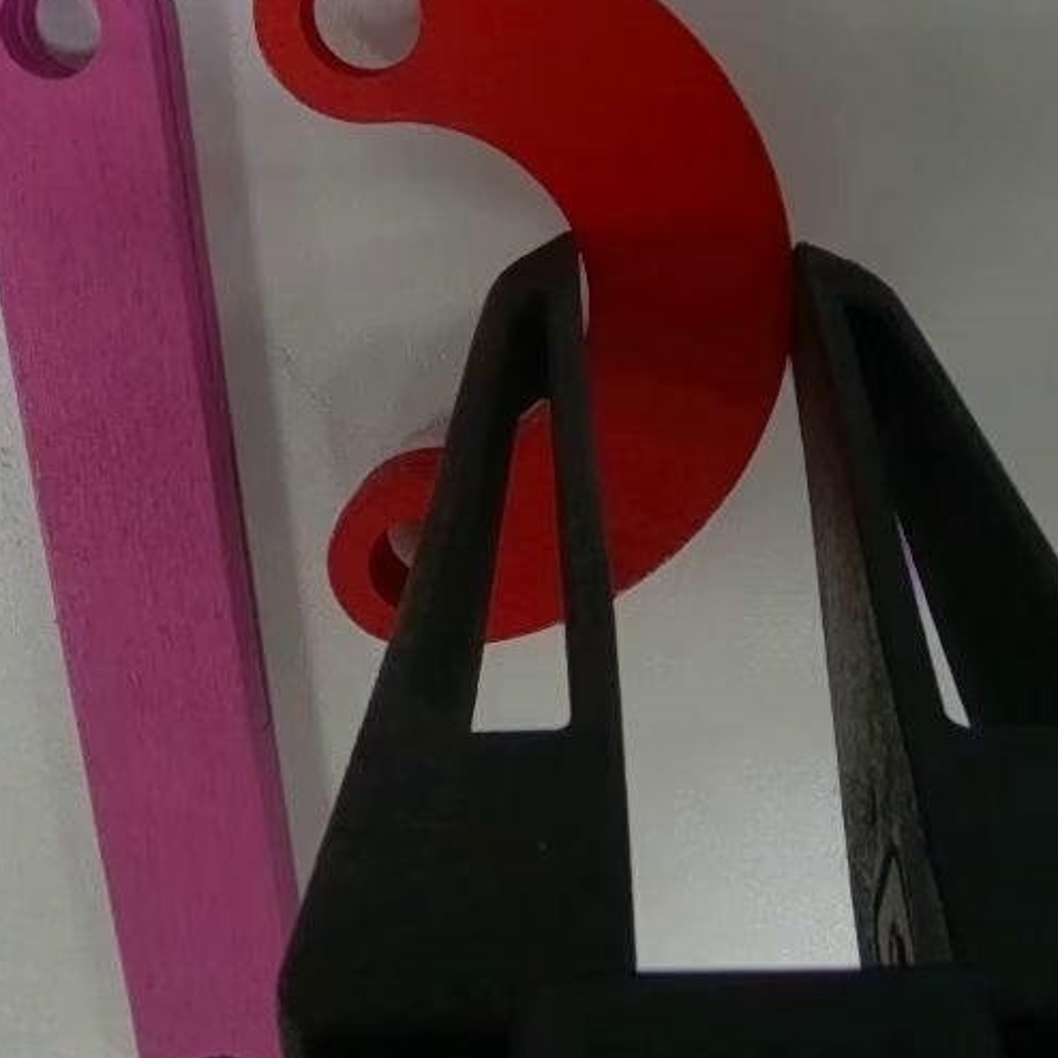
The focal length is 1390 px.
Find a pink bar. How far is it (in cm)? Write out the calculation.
Position in the image: (114, 448)
Edge pixels: (40, 526), (241, 497)
Span in pixels = √((241 − 40)² + (526 − 497)²) = 203 px
True span ≈ 2.0 cm
Distance from the camera = focal length × true span ÷ span in pixels = 1390 × 2.0 ÷ 203 = 13.7 cm
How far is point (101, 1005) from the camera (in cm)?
15.6
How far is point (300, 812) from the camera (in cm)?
14.9
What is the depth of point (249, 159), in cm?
13.2
